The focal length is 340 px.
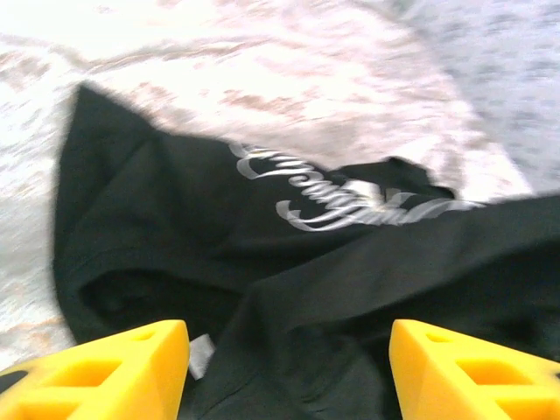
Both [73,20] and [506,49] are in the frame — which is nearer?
[73,20]

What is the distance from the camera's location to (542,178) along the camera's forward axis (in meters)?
0.638

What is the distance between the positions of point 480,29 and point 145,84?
64.1 cm

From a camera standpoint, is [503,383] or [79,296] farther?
[79,296]

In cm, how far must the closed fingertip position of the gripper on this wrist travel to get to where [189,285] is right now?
19.2

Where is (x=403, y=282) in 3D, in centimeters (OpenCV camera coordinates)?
(5.5, 3.3, 15.7)

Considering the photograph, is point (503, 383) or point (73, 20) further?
point (73, 20)

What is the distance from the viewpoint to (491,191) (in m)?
0.549

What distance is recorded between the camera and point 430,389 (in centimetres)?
7.0

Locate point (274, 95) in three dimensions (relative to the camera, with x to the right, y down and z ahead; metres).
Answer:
(-0.013, -0.151, 0.451)

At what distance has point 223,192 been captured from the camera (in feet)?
0.968

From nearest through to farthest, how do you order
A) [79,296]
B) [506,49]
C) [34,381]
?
1. [34,381]
2. [79,296]
3. [506,49]

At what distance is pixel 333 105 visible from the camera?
49.0 cm

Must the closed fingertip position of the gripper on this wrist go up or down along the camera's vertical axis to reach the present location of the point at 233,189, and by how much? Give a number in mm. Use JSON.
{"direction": "up", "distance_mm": 53}

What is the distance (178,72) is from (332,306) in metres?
0.356

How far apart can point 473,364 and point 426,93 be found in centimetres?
62.4

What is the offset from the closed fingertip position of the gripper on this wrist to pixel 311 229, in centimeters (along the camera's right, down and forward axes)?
(1.9, -2.0, 17.2)

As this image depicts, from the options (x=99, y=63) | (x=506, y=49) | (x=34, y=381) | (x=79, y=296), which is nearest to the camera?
(x=34, y=381)

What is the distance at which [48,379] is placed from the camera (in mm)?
62

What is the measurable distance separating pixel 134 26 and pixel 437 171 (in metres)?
0.455

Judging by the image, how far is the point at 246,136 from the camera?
40.3cm

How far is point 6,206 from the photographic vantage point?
0.274m

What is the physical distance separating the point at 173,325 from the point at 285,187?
209mm

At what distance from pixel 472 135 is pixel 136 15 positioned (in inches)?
22.05

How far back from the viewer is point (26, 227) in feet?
0.896

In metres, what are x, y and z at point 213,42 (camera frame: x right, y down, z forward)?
(-0.093, -0.223, 0.453)

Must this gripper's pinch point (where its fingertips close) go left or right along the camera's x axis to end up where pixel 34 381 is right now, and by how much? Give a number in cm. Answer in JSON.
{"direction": "left", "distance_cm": 4.6}
